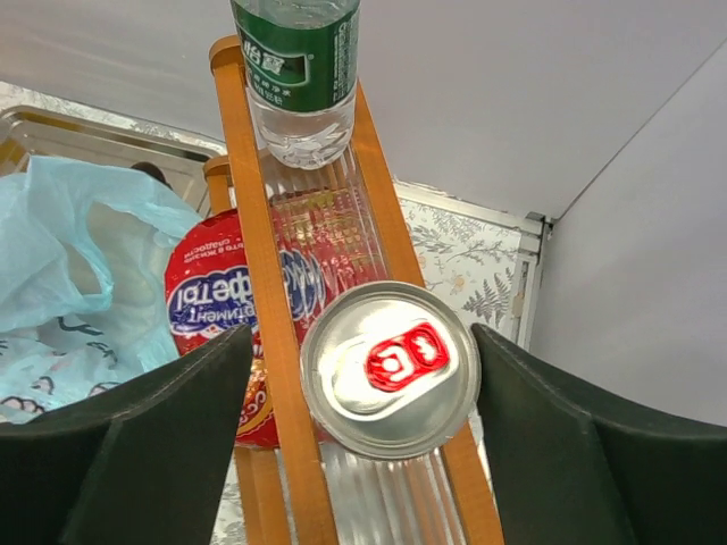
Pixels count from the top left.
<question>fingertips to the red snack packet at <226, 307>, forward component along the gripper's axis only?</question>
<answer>12.0 centimeters</answer>
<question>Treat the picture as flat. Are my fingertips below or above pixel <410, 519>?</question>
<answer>above</answer>
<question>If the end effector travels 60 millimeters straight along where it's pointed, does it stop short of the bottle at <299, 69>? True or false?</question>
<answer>true</answer>
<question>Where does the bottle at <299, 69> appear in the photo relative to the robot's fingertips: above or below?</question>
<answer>above</answer>
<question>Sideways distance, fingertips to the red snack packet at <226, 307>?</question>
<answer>left 10.4 centimeters</answer>
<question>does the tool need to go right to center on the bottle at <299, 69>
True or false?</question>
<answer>false</answer>
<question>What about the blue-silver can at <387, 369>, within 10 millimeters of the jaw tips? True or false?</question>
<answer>false</answer>
